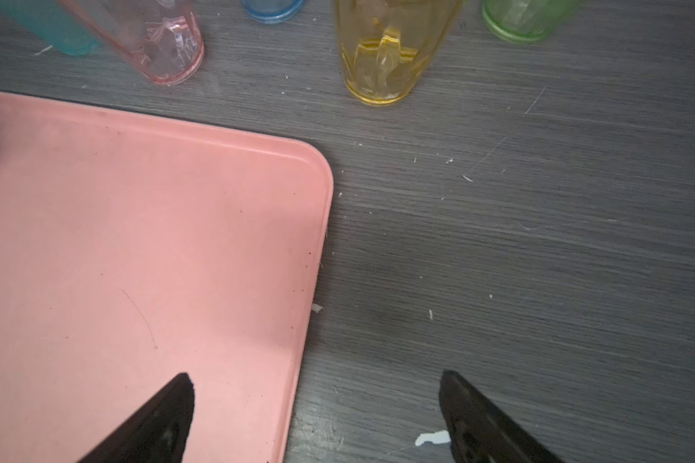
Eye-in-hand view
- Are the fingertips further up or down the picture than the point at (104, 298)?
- down
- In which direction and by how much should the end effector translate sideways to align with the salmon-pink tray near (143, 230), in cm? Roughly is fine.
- 13cm left
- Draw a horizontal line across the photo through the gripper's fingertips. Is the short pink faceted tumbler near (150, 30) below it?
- no
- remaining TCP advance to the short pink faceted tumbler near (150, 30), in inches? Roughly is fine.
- 6in
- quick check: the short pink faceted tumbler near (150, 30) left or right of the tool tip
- left
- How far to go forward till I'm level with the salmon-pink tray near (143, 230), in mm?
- 123mm
